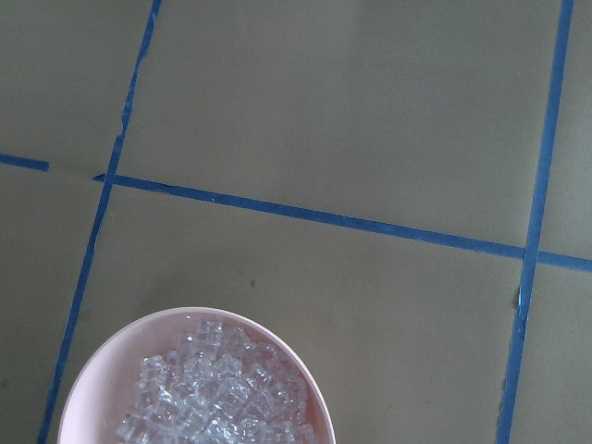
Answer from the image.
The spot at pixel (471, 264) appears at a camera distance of 37.6 cm.
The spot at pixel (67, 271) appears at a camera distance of 43.2 cm.
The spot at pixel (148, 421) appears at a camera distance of 35.4 cm.
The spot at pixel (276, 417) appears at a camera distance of 34.3 cm.
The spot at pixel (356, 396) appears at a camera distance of 37.5 cm.
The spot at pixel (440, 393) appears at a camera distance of 36.5 cm.
